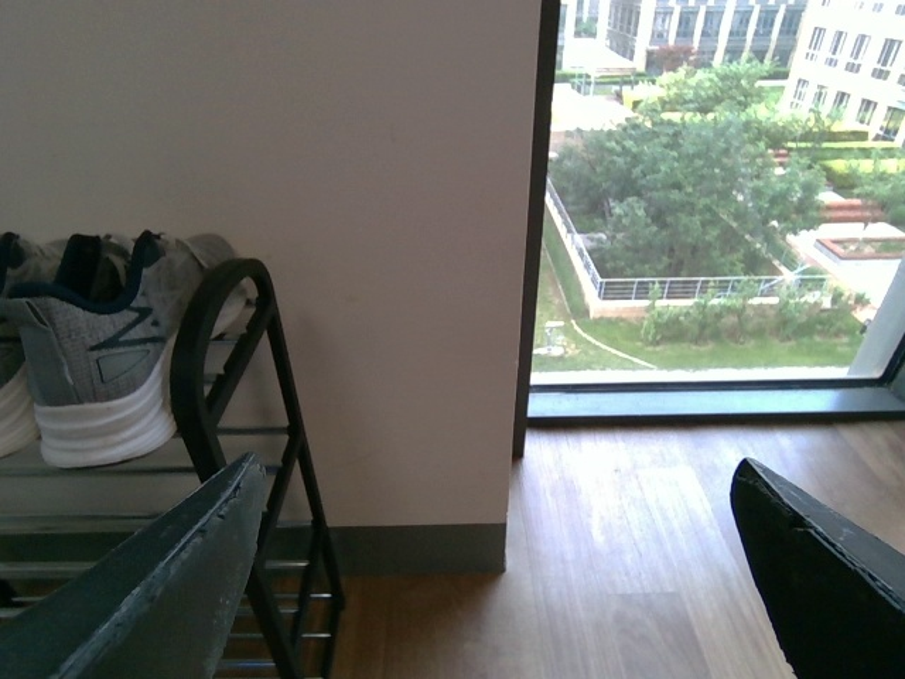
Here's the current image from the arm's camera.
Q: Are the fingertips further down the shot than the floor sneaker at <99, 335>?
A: Yes.
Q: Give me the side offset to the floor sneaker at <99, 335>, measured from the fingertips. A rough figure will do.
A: 22 cm left, approximately.
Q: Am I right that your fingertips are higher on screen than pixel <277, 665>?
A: Yes.
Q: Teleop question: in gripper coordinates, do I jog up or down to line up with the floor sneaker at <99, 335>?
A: It's down in the gripper's frame.
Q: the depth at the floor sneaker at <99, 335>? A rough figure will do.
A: It's roughly 34 cm from the lens.
